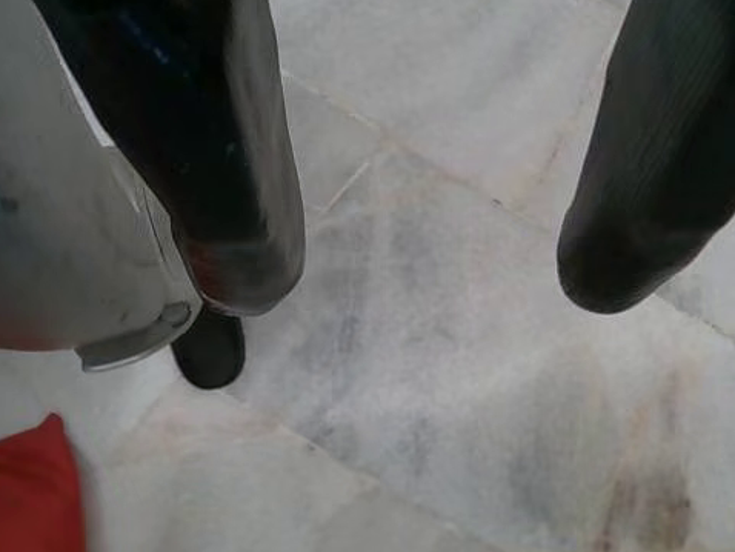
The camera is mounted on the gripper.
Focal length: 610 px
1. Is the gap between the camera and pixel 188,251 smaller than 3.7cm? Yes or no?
No
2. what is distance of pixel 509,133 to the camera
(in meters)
Approximately 0.641m.
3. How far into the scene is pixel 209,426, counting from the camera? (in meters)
Depth: 0.587m.
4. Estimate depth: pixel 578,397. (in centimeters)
I'd estimate 61.5cm.
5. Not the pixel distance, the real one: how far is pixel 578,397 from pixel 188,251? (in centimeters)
Just about 60.1cm.
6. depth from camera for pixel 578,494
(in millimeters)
Close to 603mm.
